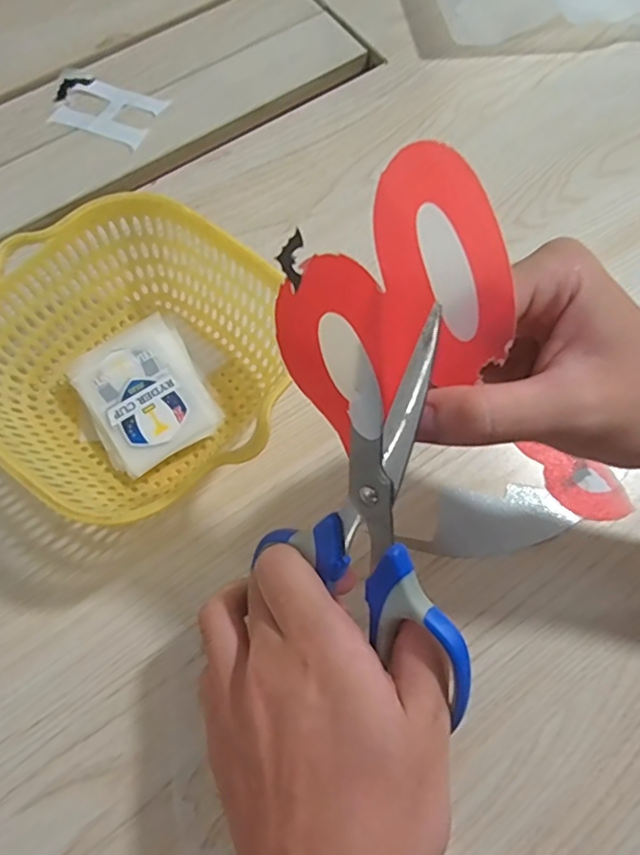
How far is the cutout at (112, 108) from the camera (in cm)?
46.0
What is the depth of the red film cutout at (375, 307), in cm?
20.1
